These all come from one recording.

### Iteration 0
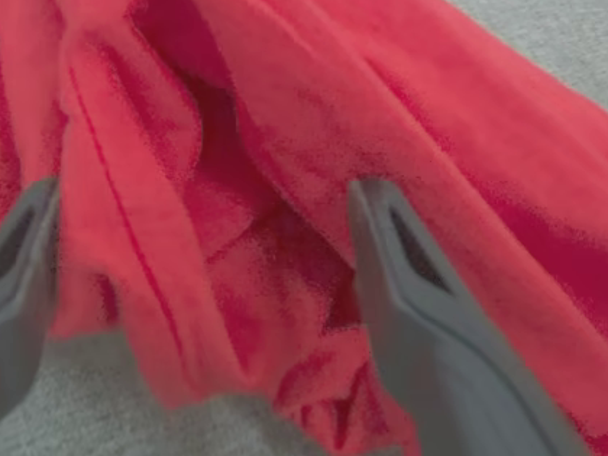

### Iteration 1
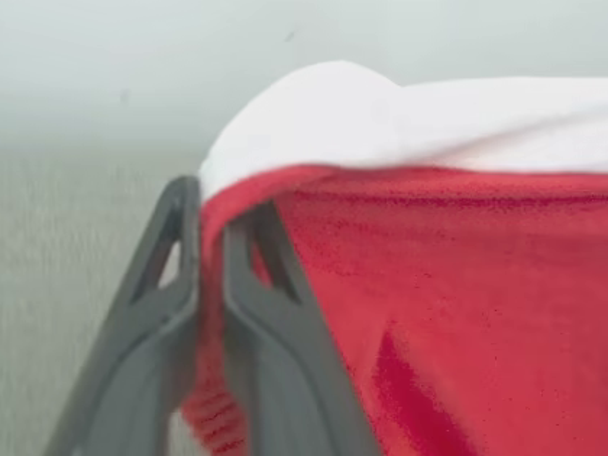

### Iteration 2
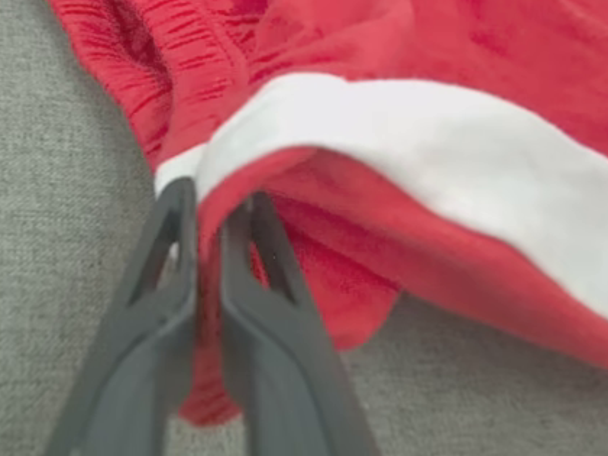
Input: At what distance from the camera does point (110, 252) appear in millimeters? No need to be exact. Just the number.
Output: 142
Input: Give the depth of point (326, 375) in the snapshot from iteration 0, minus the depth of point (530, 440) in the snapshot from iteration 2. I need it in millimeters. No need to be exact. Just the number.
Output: -30
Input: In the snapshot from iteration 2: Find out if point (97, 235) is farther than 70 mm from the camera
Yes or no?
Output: yes
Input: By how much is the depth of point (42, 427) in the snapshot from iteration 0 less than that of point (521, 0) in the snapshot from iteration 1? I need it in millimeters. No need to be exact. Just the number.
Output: 427
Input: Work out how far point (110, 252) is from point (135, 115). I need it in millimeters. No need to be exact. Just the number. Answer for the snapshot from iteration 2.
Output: 31
